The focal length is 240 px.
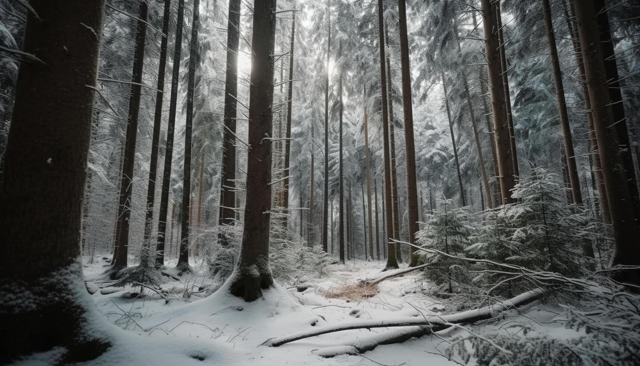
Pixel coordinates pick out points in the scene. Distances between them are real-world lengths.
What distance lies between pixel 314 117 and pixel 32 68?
16.3 meters

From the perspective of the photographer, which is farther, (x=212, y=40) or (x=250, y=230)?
(x=212, y=40)

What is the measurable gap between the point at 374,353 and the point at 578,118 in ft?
61.3

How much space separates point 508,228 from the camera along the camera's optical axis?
4.05 m

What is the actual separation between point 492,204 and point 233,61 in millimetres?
14577

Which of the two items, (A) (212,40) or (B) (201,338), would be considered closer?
(B) (201,338)

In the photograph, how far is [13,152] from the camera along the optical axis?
1.91m

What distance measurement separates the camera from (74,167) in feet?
6.97

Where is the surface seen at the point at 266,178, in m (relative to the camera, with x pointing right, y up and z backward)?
(-1.00, 0.08, -4.54)

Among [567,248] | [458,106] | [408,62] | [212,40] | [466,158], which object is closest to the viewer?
[567,248]

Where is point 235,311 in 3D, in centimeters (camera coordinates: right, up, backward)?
(-128, -194, -368)

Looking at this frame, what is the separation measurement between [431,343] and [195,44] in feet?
40.0

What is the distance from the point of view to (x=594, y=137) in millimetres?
6656

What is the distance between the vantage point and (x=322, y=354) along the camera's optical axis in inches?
99.3

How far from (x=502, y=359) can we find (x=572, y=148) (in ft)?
29.4

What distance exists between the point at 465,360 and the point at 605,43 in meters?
6.63

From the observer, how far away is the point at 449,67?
13.9 meters

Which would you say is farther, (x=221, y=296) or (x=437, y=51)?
(x=437, y=51)

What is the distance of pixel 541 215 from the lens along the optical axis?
3947 mm

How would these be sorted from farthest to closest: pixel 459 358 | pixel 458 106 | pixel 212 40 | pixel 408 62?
pixel 458 106 → pixel 212 40 → pixel 408 62 → pixel 459 358

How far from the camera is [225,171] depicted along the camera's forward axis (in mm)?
8156

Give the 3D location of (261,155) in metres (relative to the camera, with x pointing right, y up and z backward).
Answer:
(-1.10, 0.52, -4.54)

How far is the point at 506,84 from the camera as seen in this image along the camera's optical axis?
9.73m
